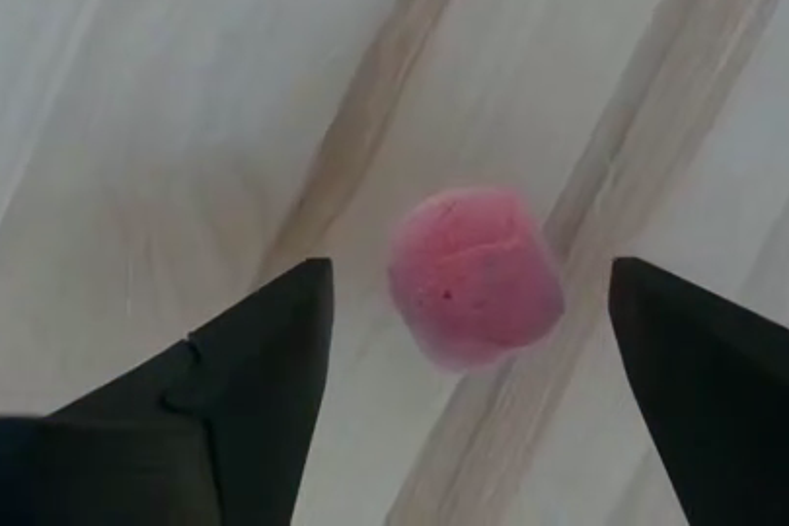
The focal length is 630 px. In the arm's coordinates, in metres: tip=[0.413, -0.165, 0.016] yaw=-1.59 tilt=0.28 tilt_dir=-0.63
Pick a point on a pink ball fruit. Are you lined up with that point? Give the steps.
Pink ball fruit: pixel (474, 273)
Going straight down, the gripper lands at: (475, 287)
Gap right in the image ≈ 0.000 m
Gap up in the image ≈ 0.002 m
Image right, in the arm's axes = (cos(yaw), sin(yaw)) = (cos(-1.59), sin(-1.59)) = (-0.019, -1.000)
Image up, in the arm's axes = (-sin(yaw), cos(yaw)) = (1.000, -0.019)
Move = gap right × image right + gap up × image up = 0.000 × (-0.019, -1.000) + 0.002 × (1.000, -0.019) = (0.002, 0.000) m
New position = tip + move = (0.413, -0.165) + (0.002, 0.000) = (0.415, -0.165) m
Length of the move = √(0.002² + 0.000²) = 0.002 m
Lined up (within 0.02 m)? 0.002 < 0.02, so yes
